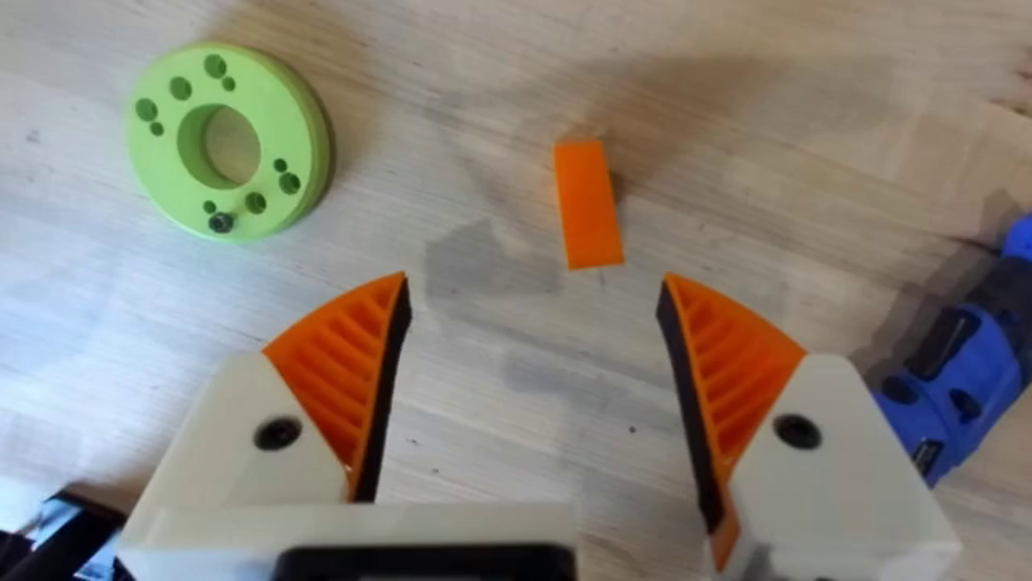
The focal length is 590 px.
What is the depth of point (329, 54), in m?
0.271
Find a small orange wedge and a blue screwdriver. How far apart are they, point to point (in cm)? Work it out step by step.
Small orange wedge: at (587, 204), depth ≈ 21.6 cm
Blue screwdriver: at (968, 363), depth ≈ 25.7 cm
Offset across the image ≈ 18.2 cm
Depth offset = 25.7 - 21.6 = 4.1 cm
Total distance = √(offset across the image² + depth offset²) = √(18.2² + 4.1²) = 18.7 cm
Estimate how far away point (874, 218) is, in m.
0.274
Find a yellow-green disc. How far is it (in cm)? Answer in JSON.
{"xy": [229, 144], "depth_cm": 28.3}
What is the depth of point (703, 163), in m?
0.273
